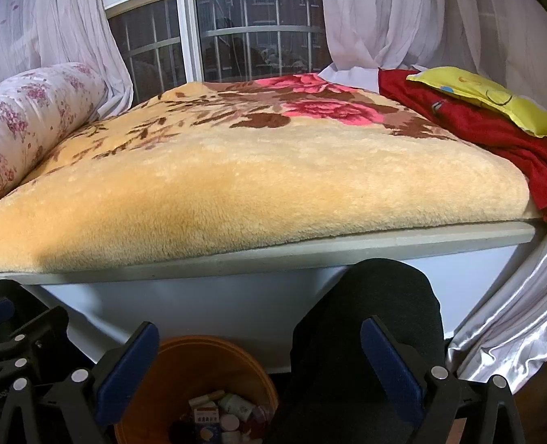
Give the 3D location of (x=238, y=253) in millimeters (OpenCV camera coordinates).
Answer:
(-29, 26, 201)

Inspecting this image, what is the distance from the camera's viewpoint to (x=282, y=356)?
15.22 inches

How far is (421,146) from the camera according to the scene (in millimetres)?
221

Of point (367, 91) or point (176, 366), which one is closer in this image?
point (176, 366)

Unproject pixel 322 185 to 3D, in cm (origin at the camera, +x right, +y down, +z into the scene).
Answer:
(3.6, -2.7, 18.1)

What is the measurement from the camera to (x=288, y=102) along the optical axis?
50.0 cm

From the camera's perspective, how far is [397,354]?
73 millimetres

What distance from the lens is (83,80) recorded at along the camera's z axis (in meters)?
0.492

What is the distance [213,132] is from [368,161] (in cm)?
25.4

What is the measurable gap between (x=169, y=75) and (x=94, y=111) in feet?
0.993

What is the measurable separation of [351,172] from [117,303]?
1.003ft

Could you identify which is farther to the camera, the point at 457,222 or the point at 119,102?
the point at 119,102

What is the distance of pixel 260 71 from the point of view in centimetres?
79.9

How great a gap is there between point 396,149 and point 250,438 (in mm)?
536

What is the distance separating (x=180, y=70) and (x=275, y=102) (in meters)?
0.501

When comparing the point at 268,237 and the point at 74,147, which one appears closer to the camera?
the point at 268,237

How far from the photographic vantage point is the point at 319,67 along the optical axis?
80.4 cm

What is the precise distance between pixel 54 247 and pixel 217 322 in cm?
21.9

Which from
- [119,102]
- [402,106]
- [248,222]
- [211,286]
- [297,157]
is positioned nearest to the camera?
[248,222]

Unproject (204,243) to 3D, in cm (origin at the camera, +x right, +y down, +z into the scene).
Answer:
(-5.2, 1.5, 18.2)

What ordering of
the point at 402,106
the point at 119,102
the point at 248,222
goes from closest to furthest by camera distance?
1. the point at 248,222
2. the point at 402,106
3. the point at 119,102

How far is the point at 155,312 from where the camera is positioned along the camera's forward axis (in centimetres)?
27.8

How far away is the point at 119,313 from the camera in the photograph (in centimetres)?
27.7
